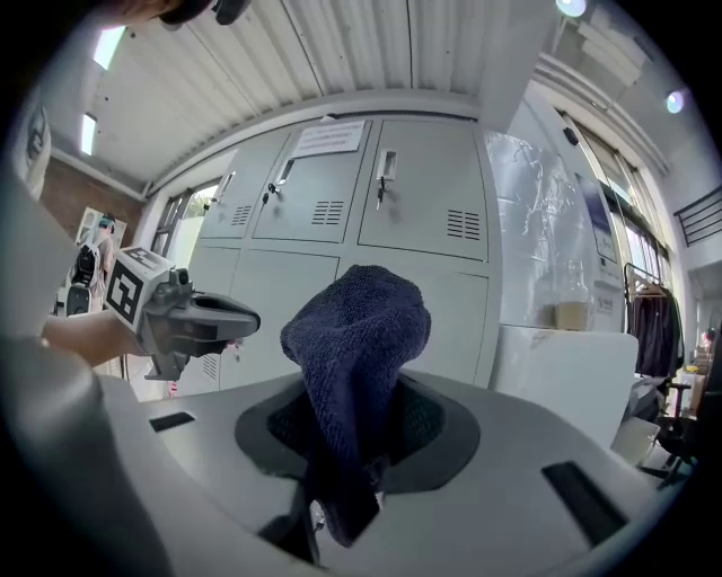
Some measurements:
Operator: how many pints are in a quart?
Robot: 2 pints
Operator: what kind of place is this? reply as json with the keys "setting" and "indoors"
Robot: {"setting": "room with a bank of metal lockers", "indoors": true}
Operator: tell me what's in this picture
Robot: a gripper is holding up a dark cloth in front of some grey metal lockers, with another gripper device on the left and clothes hanging on a rack to the right.
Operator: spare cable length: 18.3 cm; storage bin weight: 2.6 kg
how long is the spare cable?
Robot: 18.3 cm
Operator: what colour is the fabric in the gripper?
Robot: it's dark navy blue.
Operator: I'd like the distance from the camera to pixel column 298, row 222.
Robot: about 38.1 centimeters
